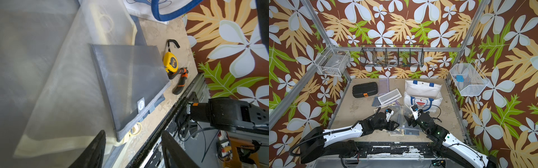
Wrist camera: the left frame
need to line the fingers up with the yellow tape measure at (170, 64), which way, left or right? Return JSON.
Answer:
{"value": "right"}
What's the along-axis gap between the gripper tips and the yellow tape measure at (170, 64) in cm? Roughly is fine. Return JSON.
Answer:
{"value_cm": 22}
